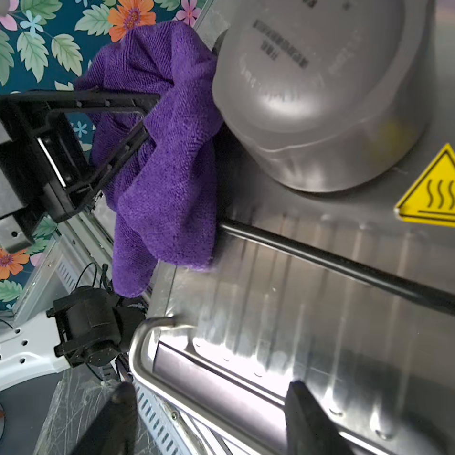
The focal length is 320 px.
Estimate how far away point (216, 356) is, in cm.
15.0
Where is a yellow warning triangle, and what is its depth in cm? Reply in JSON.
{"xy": [445, 195], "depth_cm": 11.7}
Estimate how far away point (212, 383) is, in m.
0.149
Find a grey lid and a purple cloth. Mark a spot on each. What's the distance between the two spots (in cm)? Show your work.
Grey lid: at (318, 66), depth: about 9.7 cm
Purple cloth: at (169, 195), depth: about 14.8 cm
Offset in the image plane: about 5.9 cm
Depth offset = 14.8 - 9.7 = 5.1 cm
Distance = sqrt(offset in the image plane^2 + depth offset^2) = sqrt(5.9^2 + 5.1^2) = 7.8 cm
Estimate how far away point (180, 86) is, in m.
0.151
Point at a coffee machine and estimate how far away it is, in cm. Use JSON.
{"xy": [348, 323], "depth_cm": 12.5}
